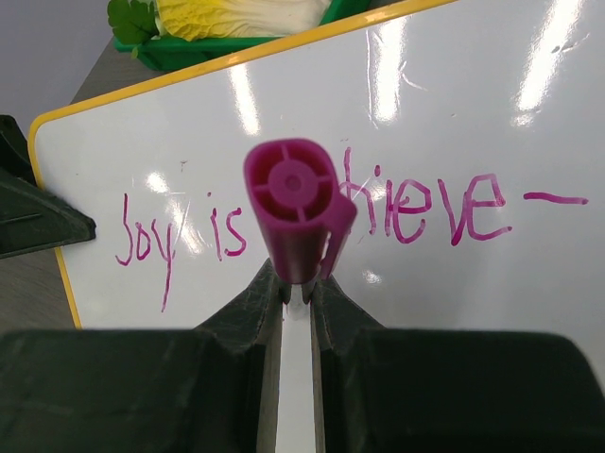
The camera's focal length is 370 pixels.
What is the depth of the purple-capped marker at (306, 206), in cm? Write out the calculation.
Actual size ≈ 1.3 cm
Edge pixels: (259, 223), (341, 194)
Apparent size = √((341 − 259)² + (223 − 194)²) = 87 px
Depth = focal length × actual size / apparent size = 370 × 1.3 / 87 = 5.5 cm
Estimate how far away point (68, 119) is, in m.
0.243
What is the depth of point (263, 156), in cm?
5.2
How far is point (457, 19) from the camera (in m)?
0.143
